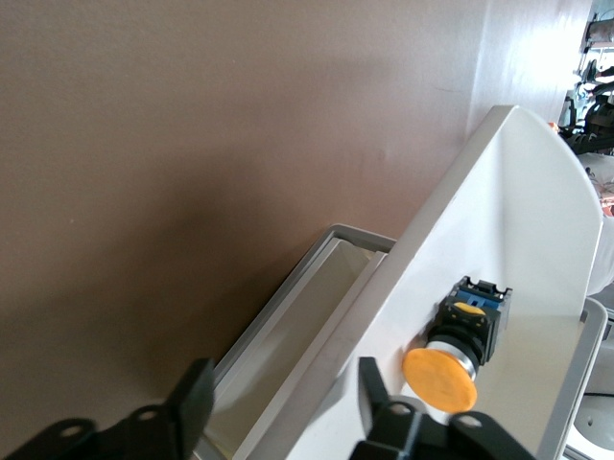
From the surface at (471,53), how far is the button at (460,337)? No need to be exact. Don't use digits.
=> Sixty centimetres.
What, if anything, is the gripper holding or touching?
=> The gripper does not appear to be holding anything, as its black fingers are open.
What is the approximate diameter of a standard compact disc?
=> 12 centimetres
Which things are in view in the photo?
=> In view are a brown surface, pale containers with grey rims, a push button with an orange cap and black body, black gripper fingers, and some background clutter.
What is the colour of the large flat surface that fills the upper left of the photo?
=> Brown
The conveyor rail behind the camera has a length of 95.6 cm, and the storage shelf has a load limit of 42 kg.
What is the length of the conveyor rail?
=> The conveyor rail has a length of 95.6 cm.
